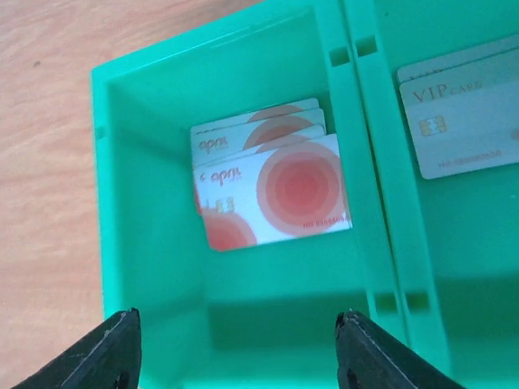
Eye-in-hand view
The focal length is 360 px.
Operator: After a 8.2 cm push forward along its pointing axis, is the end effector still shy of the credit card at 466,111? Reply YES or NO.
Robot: YES
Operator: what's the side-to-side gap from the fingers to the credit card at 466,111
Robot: Estimate: 11 cm right.
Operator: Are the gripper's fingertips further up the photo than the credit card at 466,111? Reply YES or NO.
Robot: NO.
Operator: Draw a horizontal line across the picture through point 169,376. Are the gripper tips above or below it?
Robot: In the picture, the gripper tips are above point 169,376.
